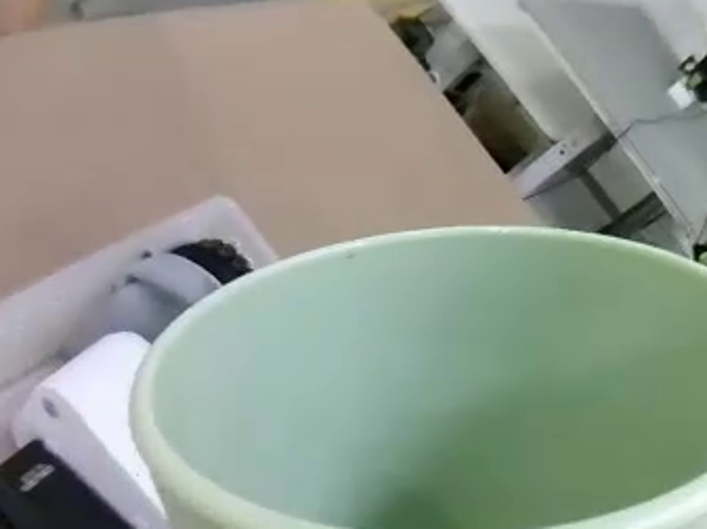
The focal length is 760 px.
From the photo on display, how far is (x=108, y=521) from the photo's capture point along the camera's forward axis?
280 millimetres

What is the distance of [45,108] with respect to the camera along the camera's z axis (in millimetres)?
439

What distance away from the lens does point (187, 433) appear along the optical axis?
95mm

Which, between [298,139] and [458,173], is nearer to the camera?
[298,139]

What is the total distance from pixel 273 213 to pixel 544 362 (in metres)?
0.405

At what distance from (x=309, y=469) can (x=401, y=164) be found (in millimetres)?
540

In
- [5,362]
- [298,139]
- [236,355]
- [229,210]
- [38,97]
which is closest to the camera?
[236,355]

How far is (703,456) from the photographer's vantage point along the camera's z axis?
10.0cm

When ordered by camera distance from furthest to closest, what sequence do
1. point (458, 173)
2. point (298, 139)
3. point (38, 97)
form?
point (458, 173) > point (298, 139) > point (38, 97)

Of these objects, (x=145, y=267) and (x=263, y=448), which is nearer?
(x=263, y=448)

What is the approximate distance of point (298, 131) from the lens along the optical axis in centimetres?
58.4

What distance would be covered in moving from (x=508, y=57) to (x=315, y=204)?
116.4cm

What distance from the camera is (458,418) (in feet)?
0.432

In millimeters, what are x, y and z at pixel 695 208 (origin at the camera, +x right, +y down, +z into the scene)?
(693, -126, 1444)

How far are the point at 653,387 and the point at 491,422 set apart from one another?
1.24 inches

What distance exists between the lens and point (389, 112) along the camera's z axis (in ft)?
2.248

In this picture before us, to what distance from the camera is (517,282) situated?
0.123 metres

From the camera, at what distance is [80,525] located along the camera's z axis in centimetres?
27.4

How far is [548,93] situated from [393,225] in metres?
1.144

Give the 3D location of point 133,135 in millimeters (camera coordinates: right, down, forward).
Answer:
(-142, -85, 473)

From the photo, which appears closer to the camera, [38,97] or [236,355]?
[236,355]

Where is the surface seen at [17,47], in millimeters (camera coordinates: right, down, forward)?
(-217, -144, 449)

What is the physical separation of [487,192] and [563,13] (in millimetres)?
1056
